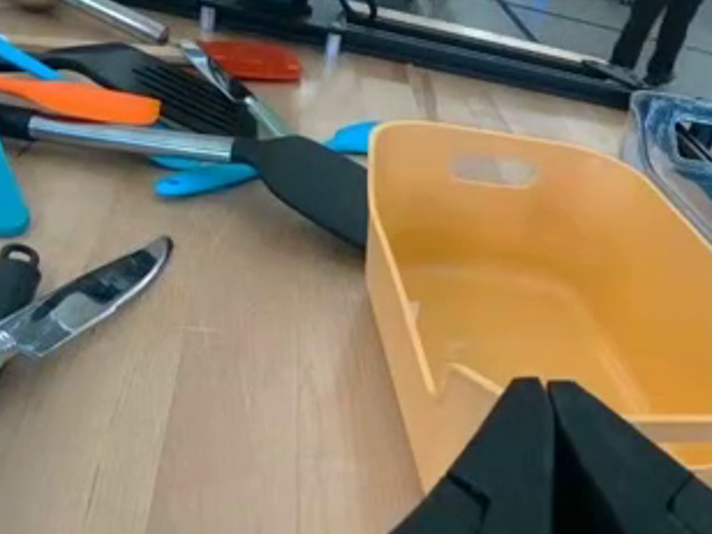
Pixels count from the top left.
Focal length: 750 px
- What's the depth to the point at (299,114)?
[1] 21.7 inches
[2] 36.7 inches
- [1]
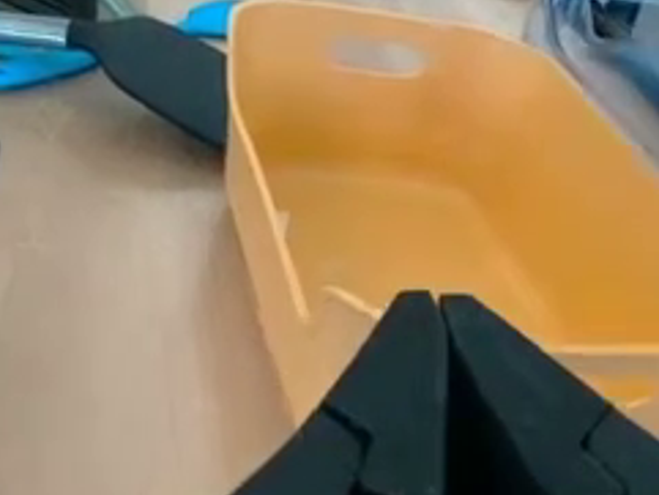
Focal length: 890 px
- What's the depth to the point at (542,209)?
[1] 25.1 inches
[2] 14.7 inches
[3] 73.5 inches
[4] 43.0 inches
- [2]
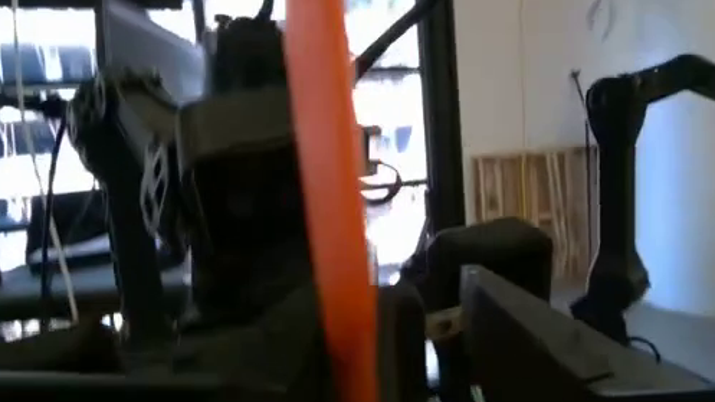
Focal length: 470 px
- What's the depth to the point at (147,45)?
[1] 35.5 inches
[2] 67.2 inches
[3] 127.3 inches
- [1]
